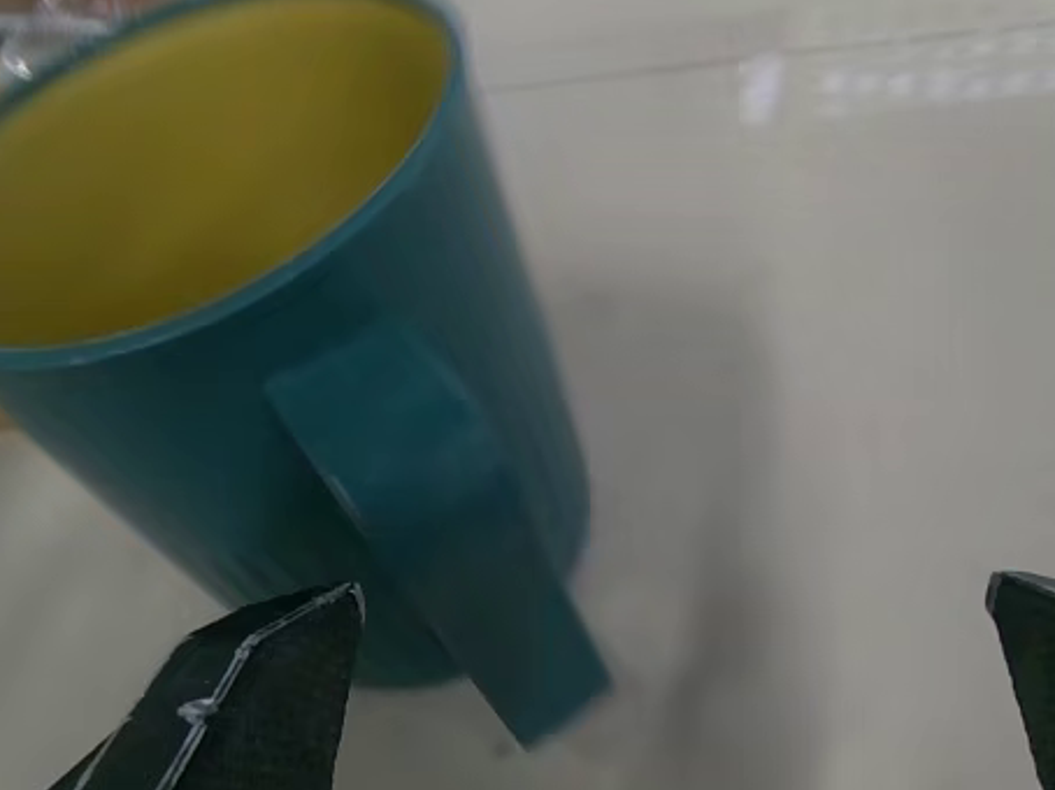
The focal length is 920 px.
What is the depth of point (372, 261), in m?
0.10
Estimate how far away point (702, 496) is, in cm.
16.8
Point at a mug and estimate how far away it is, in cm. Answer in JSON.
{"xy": [221, 361], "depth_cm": 9.5}
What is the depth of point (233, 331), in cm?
9.4
